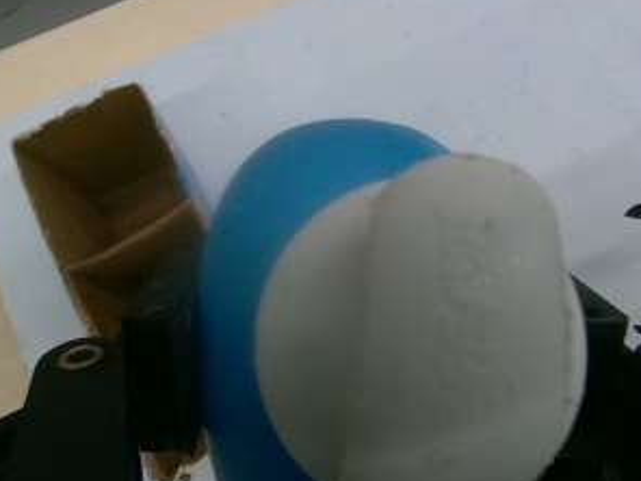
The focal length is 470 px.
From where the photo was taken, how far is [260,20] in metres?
0.509

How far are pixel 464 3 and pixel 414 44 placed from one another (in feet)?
0.253

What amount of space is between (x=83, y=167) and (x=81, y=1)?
3.554 ft

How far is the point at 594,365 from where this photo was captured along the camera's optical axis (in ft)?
0.250

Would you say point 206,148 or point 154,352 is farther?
point 206,148

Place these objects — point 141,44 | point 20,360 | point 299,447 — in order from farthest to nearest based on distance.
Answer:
point 141,44, point 20,360, point 299,447

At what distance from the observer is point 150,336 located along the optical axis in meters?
0.070

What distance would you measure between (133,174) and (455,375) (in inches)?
18.03

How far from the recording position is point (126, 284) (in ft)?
1.310

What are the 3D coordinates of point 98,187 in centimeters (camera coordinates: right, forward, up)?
(-21.5, 44.6, 5.1)

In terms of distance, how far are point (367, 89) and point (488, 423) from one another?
0.486 metres

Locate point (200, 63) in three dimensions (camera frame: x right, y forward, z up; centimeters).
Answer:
(-13.0, 49.8, 19.0)

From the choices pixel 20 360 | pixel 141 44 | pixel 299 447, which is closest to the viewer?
pixel 299 447

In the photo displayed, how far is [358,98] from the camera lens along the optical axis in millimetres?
502

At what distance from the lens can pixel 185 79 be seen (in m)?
0.495

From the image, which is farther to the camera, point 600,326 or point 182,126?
point 182,126

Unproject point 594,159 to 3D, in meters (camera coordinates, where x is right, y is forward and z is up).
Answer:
(0.291, 0.508, 0.087)

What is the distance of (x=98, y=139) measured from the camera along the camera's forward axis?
0.368 m

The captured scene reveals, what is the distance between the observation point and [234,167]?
1.592 feet

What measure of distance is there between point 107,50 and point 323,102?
245 mm

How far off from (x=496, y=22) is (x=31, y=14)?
1228 mm

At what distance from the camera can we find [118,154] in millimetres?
406
